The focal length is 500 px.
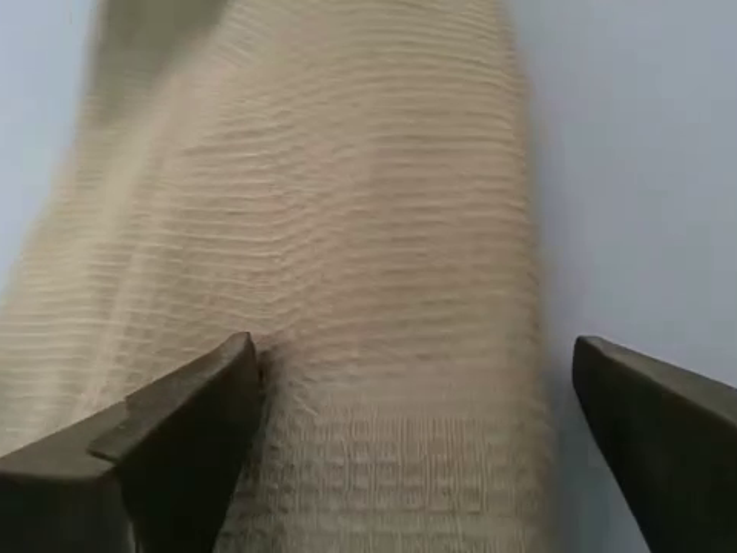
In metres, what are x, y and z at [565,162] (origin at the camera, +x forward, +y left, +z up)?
(0.132, -0.053, 0.030)

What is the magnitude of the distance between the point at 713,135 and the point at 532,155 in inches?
1.78

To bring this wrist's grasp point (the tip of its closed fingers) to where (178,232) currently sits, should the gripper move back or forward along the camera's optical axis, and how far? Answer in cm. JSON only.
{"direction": "forward", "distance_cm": 2.4}

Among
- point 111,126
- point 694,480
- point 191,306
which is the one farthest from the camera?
point 111,126

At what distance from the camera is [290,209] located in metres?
0.127

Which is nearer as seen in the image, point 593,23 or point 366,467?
point 366,467

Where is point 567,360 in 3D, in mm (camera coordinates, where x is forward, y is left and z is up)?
(109, -44, -18)

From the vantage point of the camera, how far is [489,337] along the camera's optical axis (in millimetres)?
105

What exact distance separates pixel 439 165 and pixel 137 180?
0.301 feet

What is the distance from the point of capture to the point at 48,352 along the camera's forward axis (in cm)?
13.4

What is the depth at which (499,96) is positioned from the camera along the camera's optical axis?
0.129 meters

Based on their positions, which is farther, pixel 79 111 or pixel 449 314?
pixel 79 111

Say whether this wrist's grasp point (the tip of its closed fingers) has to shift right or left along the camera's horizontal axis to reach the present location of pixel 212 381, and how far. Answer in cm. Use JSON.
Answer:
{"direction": "left", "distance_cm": 3.6}

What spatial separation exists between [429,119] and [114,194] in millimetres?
98

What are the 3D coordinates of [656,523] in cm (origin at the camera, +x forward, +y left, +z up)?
(8.0, -4.7, -4.1)

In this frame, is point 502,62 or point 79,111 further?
point 79,111

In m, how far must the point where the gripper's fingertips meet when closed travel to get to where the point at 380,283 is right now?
0.021

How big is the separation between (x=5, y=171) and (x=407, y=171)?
0.505 ft

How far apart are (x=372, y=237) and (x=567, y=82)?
8.0 cm

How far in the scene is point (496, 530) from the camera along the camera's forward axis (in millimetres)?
91

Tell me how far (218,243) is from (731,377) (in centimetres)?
12.0

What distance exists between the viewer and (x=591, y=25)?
154 mm

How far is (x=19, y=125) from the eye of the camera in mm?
192

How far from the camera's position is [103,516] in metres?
0.055

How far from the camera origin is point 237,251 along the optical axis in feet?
0.418

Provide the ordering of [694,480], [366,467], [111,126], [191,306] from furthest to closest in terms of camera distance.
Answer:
1. [111,126]
2. [191,306]
3. [366,467]
4. [694,480]

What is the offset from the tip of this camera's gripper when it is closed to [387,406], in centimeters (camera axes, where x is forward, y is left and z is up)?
(-0.8, 0.7, -0.6)
